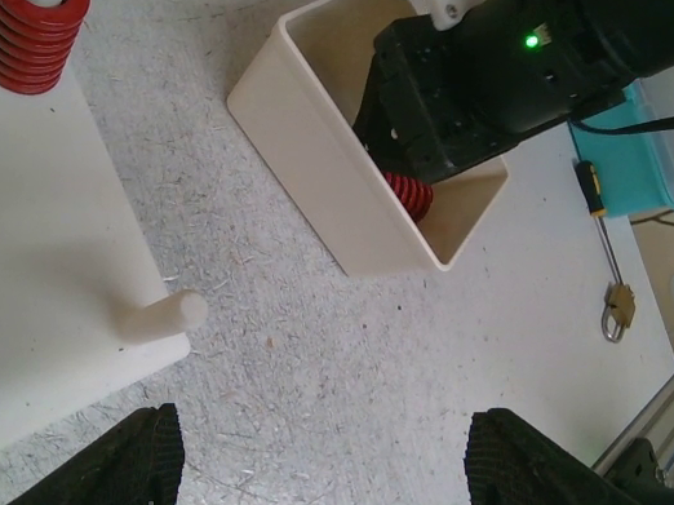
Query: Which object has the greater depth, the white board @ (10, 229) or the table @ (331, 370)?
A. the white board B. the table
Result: B
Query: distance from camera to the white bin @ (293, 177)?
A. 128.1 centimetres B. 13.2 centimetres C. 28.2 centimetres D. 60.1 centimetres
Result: C
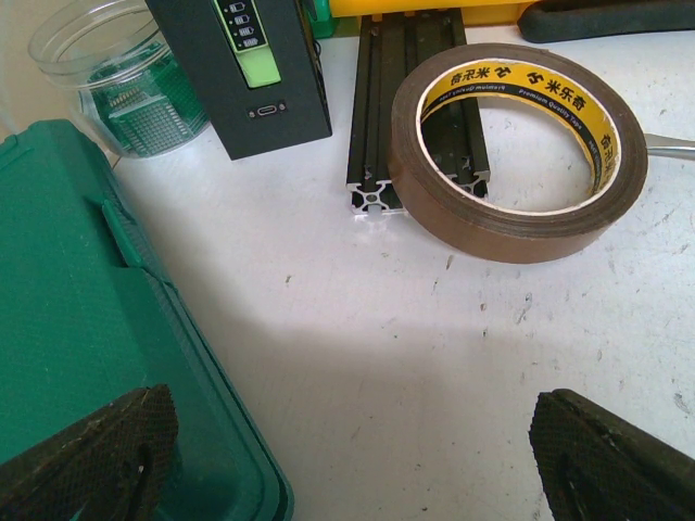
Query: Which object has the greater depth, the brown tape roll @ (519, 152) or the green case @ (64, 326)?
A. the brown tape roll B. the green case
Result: A
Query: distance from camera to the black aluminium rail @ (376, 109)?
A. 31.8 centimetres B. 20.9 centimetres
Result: B
